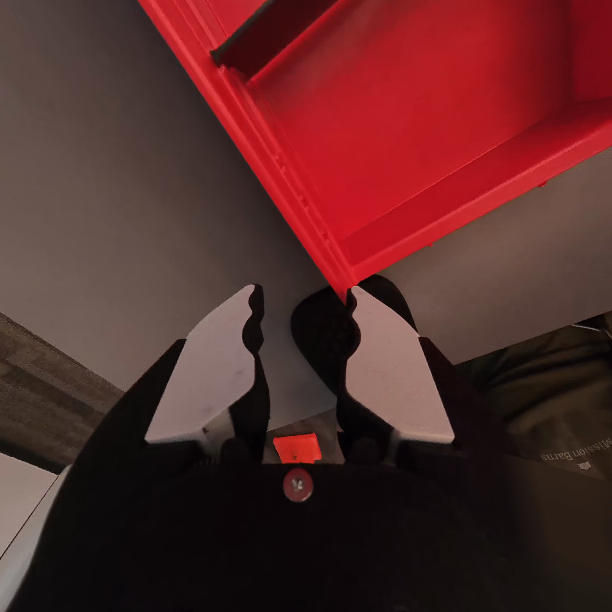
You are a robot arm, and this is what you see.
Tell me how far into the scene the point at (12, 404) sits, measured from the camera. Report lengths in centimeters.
Roughly 149cm from the viewpoint.
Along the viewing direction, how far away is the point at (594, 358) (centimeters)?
Roughly 31cm.
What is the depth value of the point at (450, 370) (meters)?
Estimated at 0.08m.
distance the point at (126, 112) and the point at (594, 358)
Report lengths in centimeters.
The distance is about 54cm.
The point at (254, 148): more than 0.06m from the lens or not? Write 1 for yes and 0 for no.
1
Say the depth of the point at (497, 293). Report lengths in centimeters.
The depth is 27cm.
